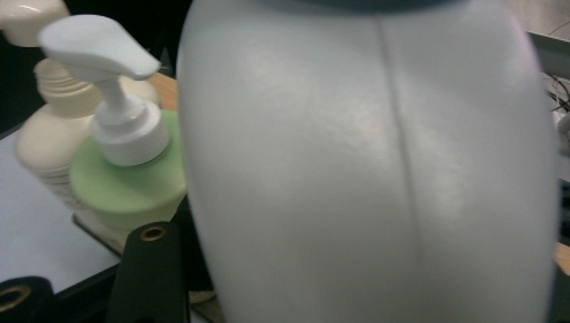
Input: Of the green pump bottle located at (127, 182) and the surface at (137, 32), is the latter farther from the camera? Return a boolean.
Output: true
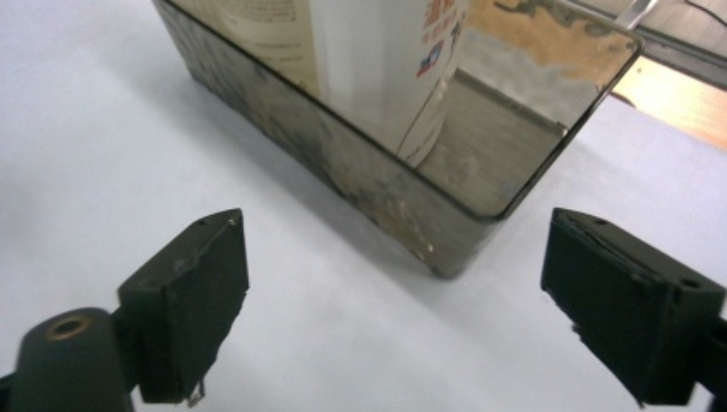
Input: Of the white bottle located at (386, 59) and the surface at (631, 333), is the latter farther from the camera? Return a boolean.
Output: false
